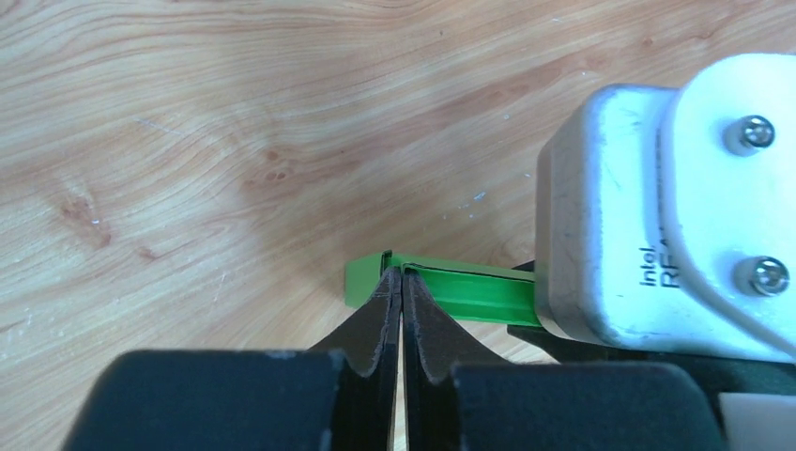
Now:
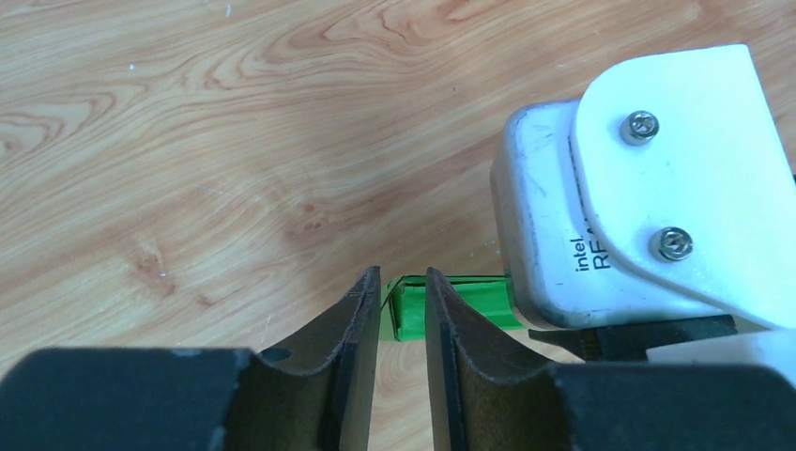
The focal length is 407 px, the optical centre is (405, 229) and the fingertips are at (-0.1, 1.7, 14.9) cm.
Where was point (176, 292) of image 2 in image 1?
[113, 243]
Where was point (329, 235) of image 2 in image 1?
[294, 187]
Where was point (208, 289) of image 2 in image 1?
[152, 241]
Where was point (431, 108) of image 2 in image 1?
[414, 53]
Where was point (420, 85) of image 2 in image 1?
[404, 25]
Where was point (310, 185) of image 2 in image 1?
[274, 129]
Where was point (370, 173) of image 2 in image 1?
[343, 120]
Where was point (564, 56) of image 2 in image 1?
[559, 10]
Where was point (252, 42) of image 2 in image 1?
out of view
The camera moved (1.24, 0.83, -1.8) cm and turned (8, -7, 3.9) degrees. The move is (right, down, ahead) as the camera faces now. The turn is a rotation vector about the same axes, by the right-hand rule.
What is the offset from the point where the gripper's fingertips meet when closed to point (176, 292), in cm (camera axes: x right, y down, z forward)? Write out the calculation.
Match in image 1: (113, 243)
Lens distortion: small
Without the rotation = (113, 243) rotated by (-8, 7, -3.9) degrees = (182, 315)
Shift in y = 315 - 292 = 23 px
Pixels from centre = 315 - 229 = 86 px
Depth = (focal length × move down - pixels from centre × move ahead) / shift = (407 × 0.83 - 86 × (-1.8)) / 23 = (337.81 - (-154.8)) / 23 = 492.61 / 23 = 21.4 cm
Right of the camera = (x - centre x) × depth / focal length = (176 - 405) × 21.4 / 407 = -12.0 cm
Down from the camera = (y - centre y) × depth / focal length = (292 - 229) × 21.4 / 407 = 3.3 cm
From the fingertips = (right, down, depth) - fingertips = (-12.0, 3.3, 21.4) - (-0.1, 1.7, 14.9) = (-11.9, 1.6, 6.5) cm
Between the fingers? no
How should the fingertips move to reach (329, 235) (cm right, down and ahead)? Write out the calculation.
Match in image 1: (294, 187)
Lens distortion: small
Without the rotation = (294, 187) rotated by (-8, 7, -3.9) degrees = (346, 250)
Shift in x = 346 - 329 = 17 px
Pixels from centre = 346 - 405 = -59 px
Depth = (focal length × move right - pixels from centre × move ahead) / shift = (407 × 1.24 - (-59) × (-1.8)) / 17 = (504.68 - 106.2) / 17 = 398.48 / 17 = 23.4 cm
Right of the camera = (x - centre x) × depth / focal length = (329 - 405) × 23.4 / 407 = -4.4 cm
Down from the camera = (y - centre y) × depth / focal length = (235 - 229) × 23.4 / 407 = 0.3 cm
From the fingertips = (right, down, depth) - fingertips = (-4.4, 0.3, 23.4) - (-0.1, 1.7, 14.9) = (-4.3, -1.4, 8.5) cm
Between the fingers? no
